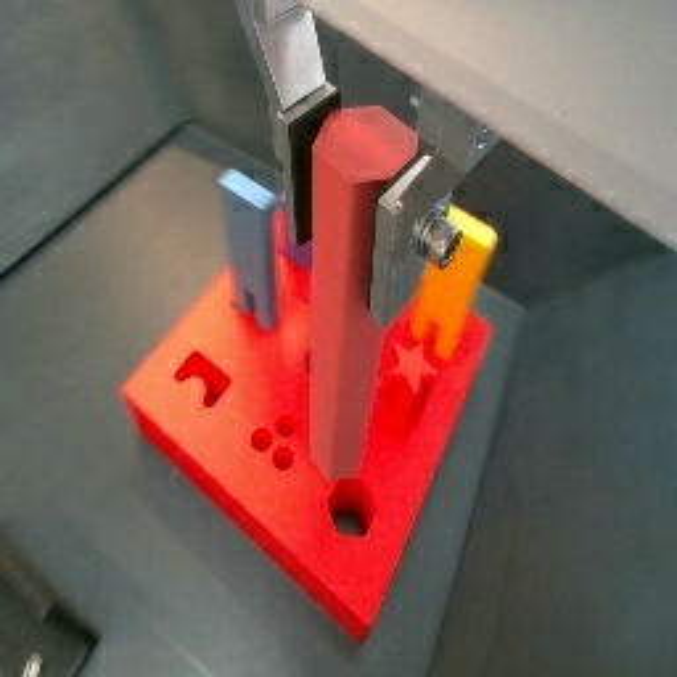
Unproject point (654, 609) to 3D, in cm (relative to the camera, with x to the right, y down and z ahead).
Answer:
(17.7, 11.1, 22.4)

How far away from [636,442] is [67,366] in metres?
0.476

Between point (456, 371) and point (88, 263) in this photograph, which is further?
point (88, 263)

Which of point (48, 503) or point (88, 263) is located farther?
point (88, 263)

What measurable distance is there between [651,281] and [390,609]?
31.0 centimetres

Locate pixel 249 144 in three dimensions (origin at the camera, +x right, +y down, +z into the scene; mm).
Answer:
(-110, -198, 560)

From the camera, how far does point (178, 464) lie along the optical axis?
0.341 m

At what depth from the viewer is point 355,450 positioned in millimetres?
226

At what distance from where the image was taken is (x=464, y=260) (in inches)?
11.80

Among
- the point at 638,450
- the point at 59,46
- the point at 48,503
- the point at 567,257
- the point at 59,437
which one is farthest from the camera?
the point at 59,46

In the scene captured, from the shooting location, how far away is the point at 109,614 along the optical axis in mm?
295

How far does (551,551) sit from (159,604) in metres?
0.280

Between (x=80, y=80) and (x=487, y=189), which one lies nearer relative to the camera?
(x=487, y=189)

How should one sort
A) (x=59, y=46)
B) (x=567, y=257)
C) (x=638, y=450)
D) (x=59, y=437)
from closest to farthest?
(x=638, y=450) < (x=59, y=437) < (x=567, y=257) < (x=59, y=46)

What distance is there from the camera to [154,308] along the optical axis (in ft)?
1.408

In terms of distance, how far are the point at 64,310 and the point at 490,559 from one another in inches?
17.04

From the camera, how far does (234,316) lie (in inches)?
14.46

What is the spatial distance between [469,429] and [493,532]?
83 millimetres

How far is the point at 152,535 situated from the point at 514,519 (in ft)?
0.924

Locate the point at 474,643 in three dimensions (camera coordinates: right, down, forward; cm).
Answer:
(9.7, 15.5, 27.7)

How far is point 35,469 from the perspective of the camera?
34.0 centimetres

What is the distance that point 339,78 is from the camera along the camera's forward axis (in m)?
0.466

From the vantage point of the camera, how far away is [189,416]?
31.7 centimetres
